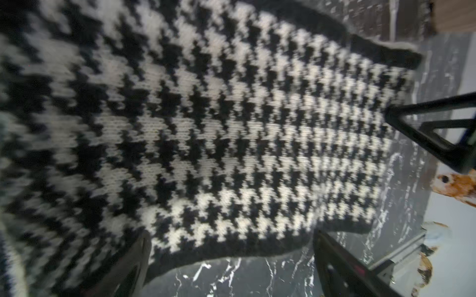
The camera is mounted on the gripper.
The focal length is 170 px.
The arm brings its fingertips to the long knitted black-and-white scarf by translating the gripper 1.2 in to the left, 1.9 in up and 2.1 in forward.
